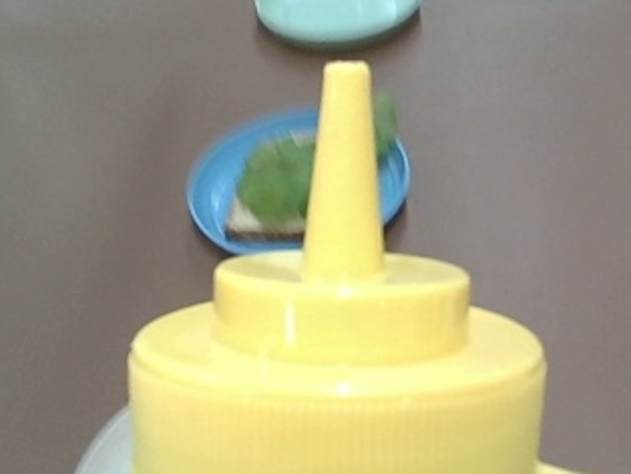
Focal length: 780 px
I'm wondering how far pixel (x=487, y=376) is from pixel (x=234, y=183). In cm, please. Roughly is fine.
That's roughly 65 centimeters.
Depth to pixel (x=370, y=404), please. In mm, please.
Looks like 84 millimeters.
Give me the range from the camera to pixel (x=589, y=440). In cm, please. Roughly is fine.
The camera is 51 centimeters from pixel (x=589, y=440).
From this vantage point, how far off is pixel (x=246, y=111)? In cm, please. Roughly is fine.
It's roughly 83 centimeters from the lens.
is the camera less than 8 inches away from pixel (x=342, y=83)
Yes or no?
Yes
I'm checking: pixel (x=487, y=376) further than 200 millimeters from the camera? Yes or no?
No
